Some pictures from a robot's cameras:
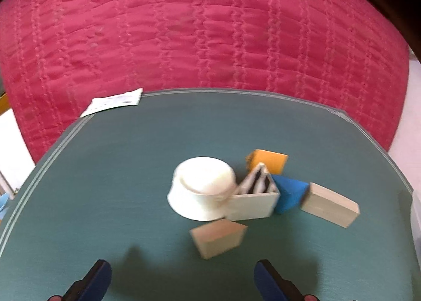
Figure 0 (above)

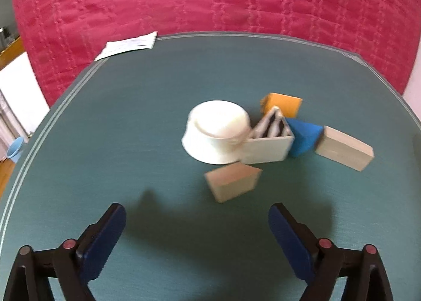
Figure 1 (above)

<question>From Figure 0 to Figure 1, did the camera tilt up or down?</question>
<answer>Down.</answer>
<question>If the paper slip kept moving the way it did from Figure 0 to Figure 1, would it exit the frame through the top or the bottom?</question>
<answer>The top.</answer>
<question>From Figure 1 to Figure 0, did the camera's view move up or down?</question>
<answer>Up.</answer>
